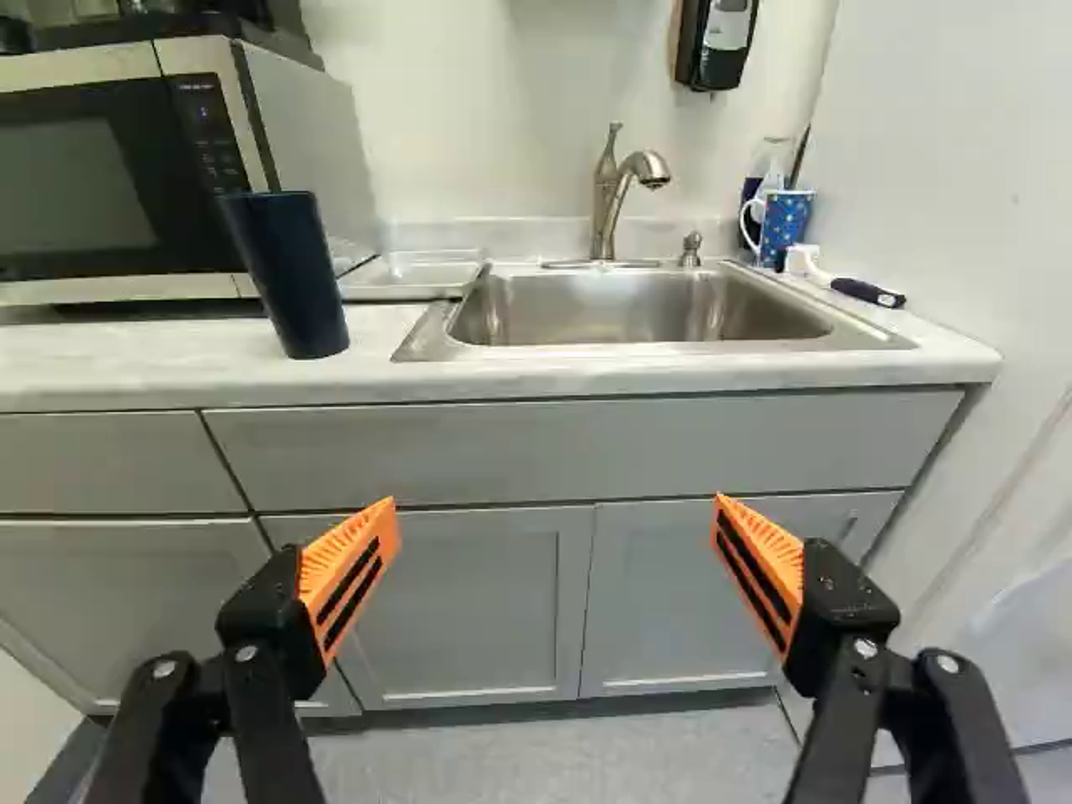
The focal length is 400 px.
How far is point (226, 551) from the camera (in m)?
0.559
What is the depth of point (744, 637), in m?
0.725
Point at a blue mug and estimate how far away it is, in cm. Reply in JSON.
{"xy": [786, 231], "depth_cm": 79.5}
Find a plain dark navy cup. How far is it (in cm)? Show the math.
Pixel: (293, 283)
Edge pixels: (265, 193), (315, 358)
Apparent size = sqrt((315 - 265)^2 + (358 - 193)^2) = 172 px
Physical size ≈ 16.9 cm
Depth = focal length * physical size / apparent size = 400 * 16.9 / 172 = 39.3 cm
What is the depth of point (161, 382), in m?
0.429
